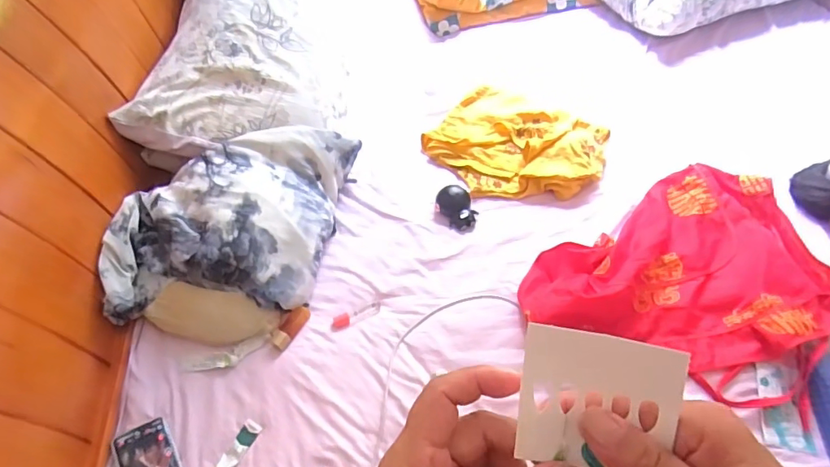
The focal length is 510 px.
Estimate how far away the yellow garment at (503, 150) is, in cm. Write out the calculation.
Edge pixels: (440, 122), (597, 181)
Physical size ≈ 34.3 cm
Size in the image = √((597 - 440)² + (181 - 122)²) = 168 px
Distance = focal length × physical size / size in the image = 510 × 34.3 / 168 = 104.1 cm
